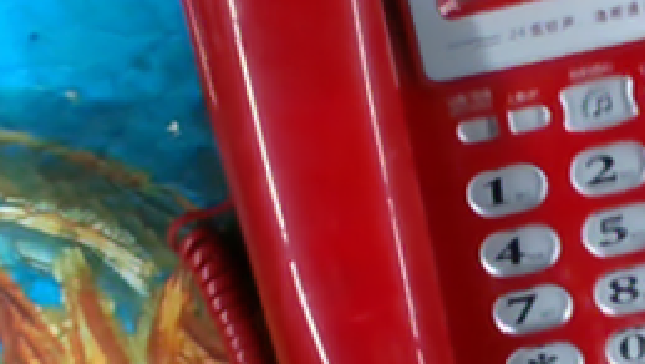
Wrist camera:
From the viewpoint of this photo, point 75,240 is 38.2 centimeters away.
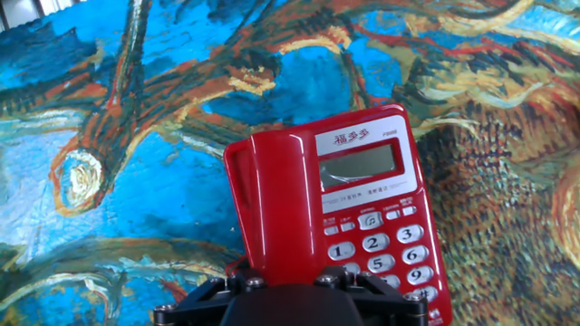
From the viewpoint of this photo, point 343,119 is 34.1 centimeters away.
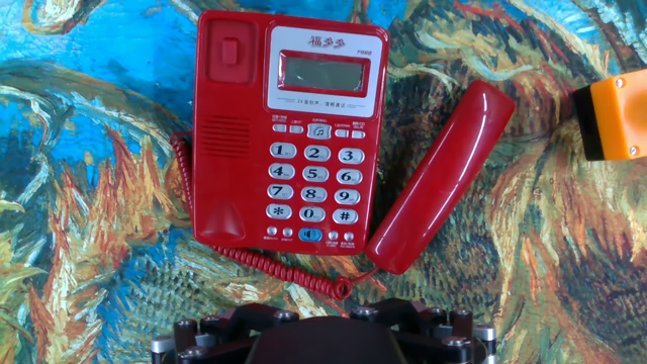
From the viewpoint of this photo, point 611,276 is 44.7 centimeters away.
